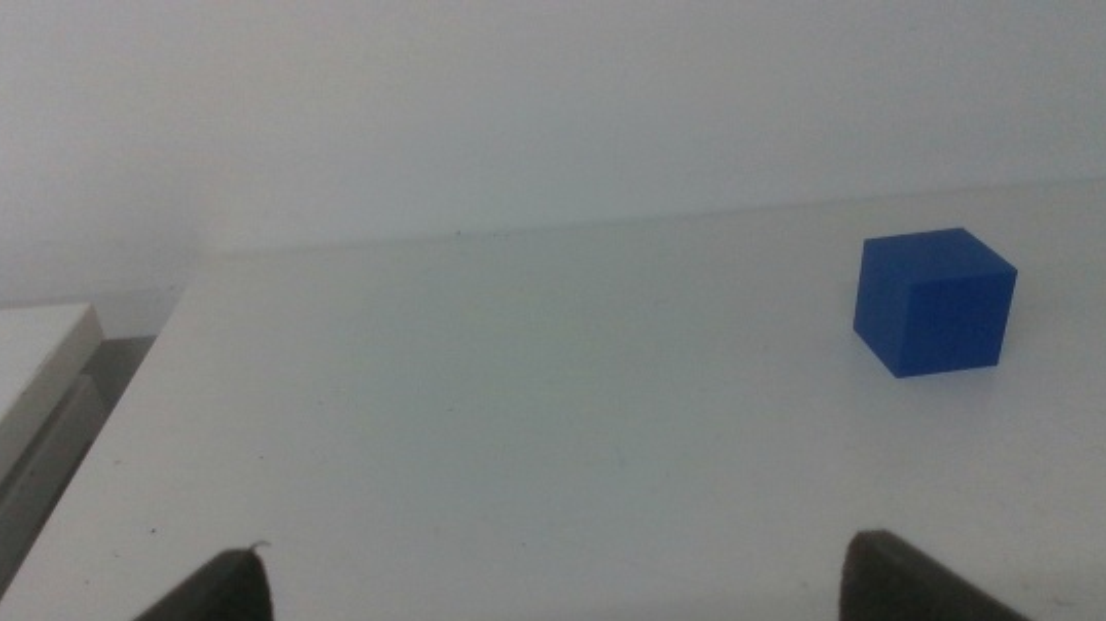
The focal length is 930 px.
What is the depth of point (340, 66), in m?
0.55
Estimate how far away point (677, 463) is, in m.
0.40
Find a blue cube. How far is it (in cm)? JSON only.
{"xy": [934, 278], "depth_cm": 40.9}
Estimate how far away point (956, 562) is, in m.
0.34
